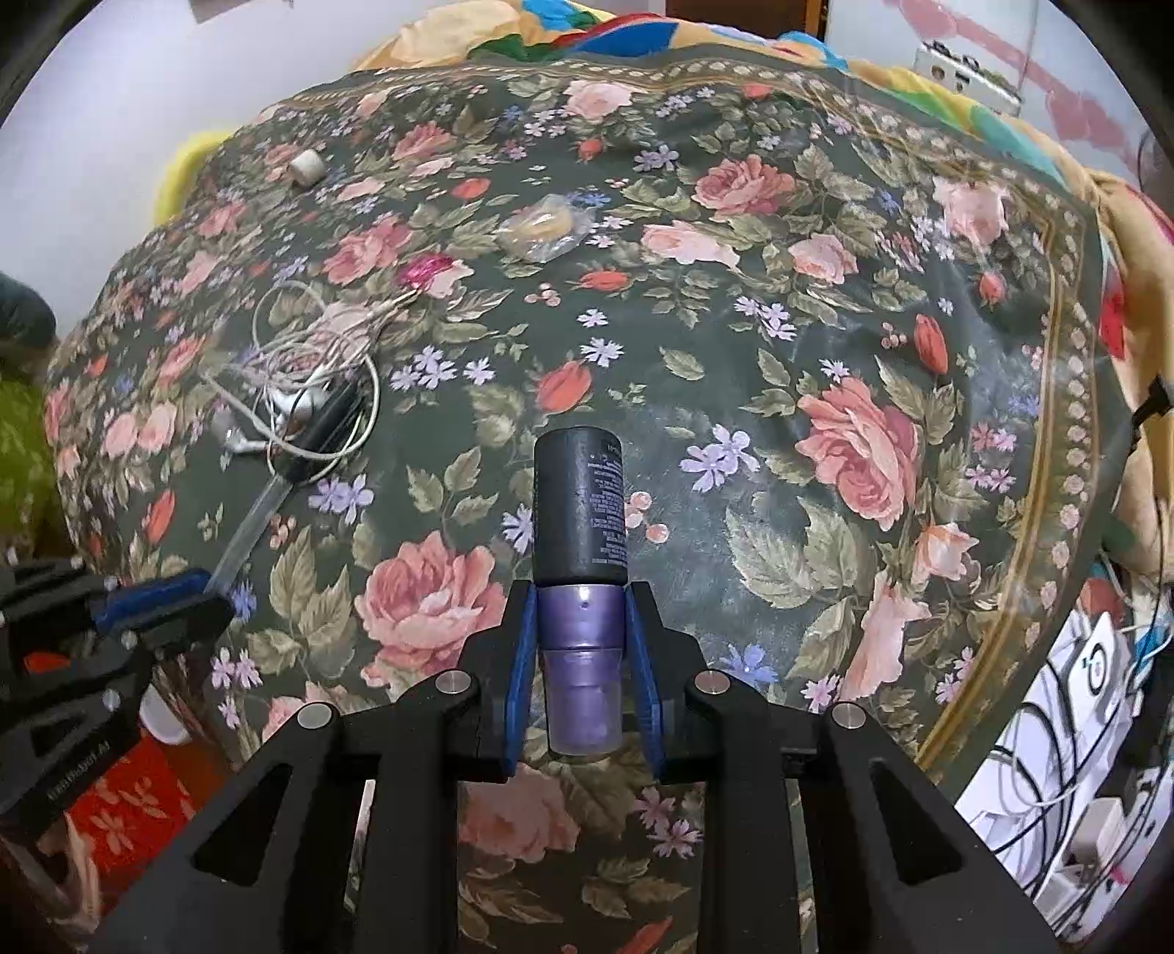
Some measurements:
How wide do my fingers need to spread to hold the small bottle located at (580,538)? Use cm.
2.1 centimeters

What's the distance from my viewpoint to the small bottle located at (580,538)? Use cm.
11.0 centimeters

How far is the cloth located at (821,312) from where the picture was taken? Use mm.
162 millimeters

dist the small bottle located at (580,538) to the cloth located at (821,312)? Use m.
0.144 meters

